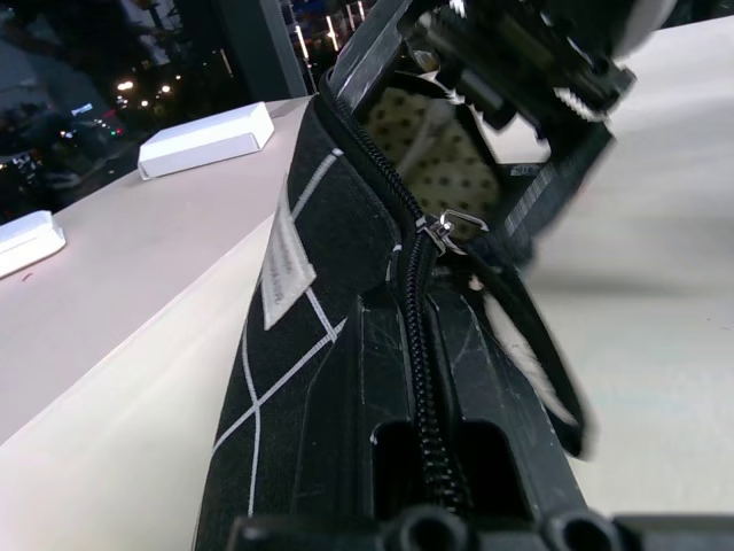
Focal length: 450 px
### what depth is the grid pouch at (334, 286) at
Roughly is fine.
The depth is 12 centimeters.

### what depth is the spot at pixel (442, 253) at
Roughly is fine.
The depth is 10 centimeters.

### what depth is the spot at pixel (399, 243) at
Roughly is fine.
The depth is 10 centimeters.

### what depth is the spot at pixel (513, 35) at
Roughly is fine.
The depth is 13 centimeters.

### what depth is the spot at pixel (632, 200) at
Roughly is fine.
The depth is 24 centimeters.

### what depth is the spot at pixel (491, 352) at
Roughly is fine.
The depth is 7 centimeters.

